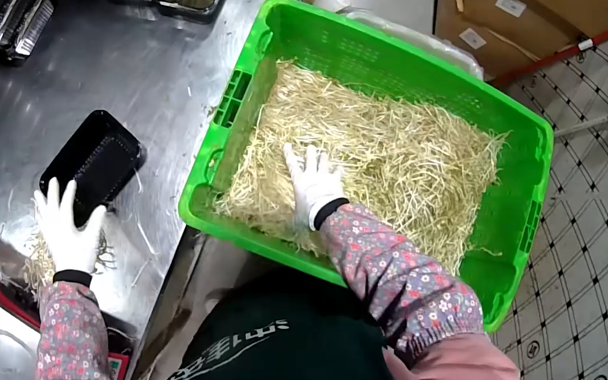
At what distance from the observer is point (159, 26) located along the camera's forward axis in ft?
1.924

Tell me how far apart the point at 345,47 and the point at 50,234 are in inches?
23.16

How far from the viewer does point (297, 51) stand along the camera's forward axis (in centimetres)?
67.8

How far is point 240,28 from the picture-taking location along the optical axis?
1.935 feet

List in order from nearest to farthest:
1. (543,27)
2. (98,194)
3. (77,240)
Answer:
(77,240) → (98,194) → (543,27)

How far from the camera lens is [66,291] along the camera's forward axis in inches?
14.94

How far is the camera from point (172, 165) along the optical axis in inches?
22.48

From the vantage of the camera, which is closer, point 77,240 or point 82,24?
point 77,240

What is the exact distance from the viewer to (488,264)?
61.2cm

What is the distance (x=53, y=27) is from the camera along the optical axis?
0.571 metres

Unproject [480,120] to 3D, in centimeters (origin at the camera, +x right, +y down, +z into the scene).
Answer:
(36.9, -13.4, 66.1)

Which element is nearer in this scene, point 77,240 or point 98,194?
point 77,240

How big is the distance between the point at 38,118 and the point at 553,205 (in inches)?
61.33

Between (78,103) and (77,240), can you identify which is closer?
(77,240)

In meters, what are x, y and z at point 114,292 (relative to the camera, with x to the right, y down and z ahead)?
(-0.328, 0.188, 0.549)

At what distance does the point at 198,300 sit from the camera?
1.368 m

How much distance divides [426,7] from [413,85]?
1.126 m

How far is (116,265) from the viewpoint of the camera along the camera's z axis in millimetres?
550

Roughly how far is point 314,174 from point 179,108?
262 mm

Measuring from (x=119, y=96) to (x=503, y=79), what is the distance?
1589 millimetres

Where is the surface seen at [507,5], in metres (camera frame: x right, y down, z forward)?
(0.766, -0.620, 0.993)

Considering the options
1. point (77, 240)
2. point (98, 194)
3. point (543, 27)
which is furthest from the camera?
point (543, 27)

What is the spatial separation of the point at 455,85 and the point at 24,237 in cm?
86.4
